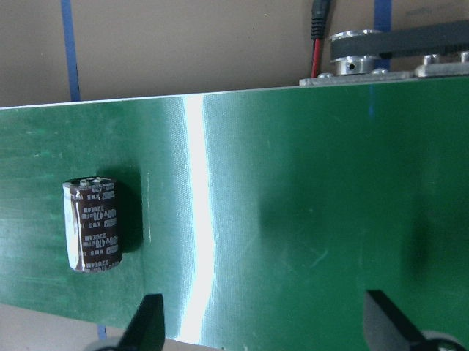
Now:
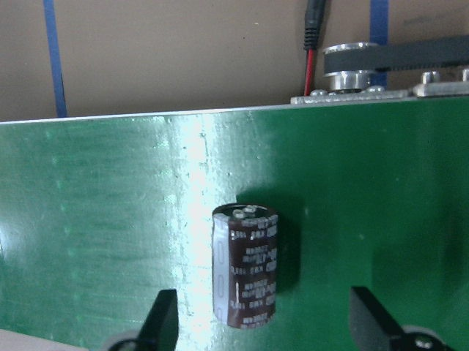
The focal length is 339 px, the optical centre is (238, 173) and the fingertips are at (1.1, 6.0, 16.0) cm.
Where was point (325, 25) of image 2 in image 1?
[331, 16]
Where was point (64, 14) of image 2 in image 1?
[80, 7]
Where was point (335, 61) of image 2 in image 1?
[342, 46]
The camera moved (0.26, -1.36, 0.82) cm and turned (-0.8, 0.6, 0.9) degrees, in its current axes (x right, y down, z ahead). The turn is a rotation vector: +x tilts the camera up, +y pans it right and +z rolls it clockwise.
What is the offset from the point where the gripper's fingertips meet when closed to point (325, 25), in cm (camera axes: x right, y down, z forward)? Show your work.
In image 1: (331, 16)
Lens distortion: small
Corrected for the turn = (331, 16) rotated by (0.8, -0.6, -0.9) degrees = (325, 9)
Disparity in y = 9 - 25 = -16 px
Pixels from centre = 9 - 173 = -164 px
Depth = (focal length * move down - pixels from centre * move ahead) / disparity = (339 * (-1.36) - (-164) * 0.82) / (-16) = (-461.04 - (-134.48)) / (-16) = -326.56 / (-16) = 20.4 cm
Right of the camera = (x - centre x) * depth / focal length = (325 - 238) * 20.4 / 339 = 5.2 cm
Down from the camera = (y - centre y) * depth / focal length = (25 - 173) * 20.4 / 339 = -8.9 cm
From the fingertips = (right, down, depth) - fingertips = (5.2, -8.9, 20.4) - (1.1, 6.0, 16.0) = (4.1, -14.9, 4.4) cm
Is that point where the fingertips would close? no
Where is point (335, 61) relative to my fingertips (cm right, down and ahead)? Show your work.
In image 1: (342, 46)
Lens distortion: small
Corrected for the turn = (342, 46) rotated by (0.8, -0.6, -0.9) degrees = (337, 39)
Disparity in y = 39 - 61 = -22 px
Pixels from centre = 39 - 173 = -134 px
Depth = (focal length * move down - pixels from centre * move ahead) / disparity = (339 * (-1.36) - (-134) * 0.82) / (-22) = (-461.04 - (-109.88)) / (-22) = -351.16 / (-22) = 16.0 cm
Right of the camera = (x - centre x) * depth / focal length = (335 - 238) * 16.0 / 339 = 4.6 cm
Down from the camera = (y - centre y) * depth / focal length = (61 - 173) * 16.0 / 339 = -5.3 cm
From the fingertips = (right, down, depth) - fingertips = (4.6, -5.3, 16.0) - (1.1, 6.0, 16.0) = (3.5, -11.3, 0.0) cm
Is that point where the fingertips would close? no
